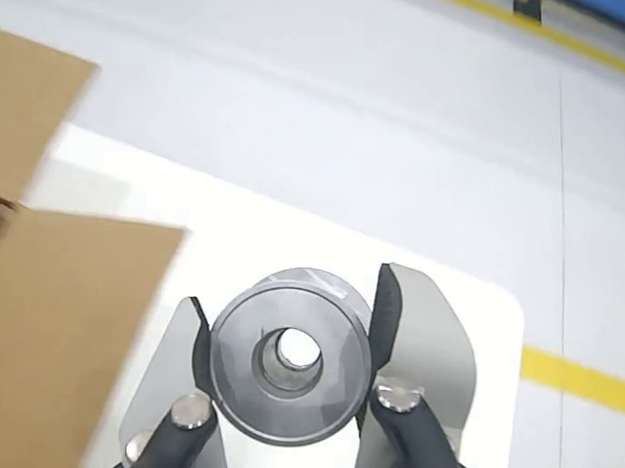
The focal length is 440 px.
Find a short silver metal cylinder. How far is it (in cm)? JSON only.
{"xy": [281, 398], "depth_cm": 10.6}
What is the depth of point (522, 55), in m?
1.705
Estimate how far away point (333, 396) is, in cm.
10.5
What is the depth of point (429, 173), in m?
1.336
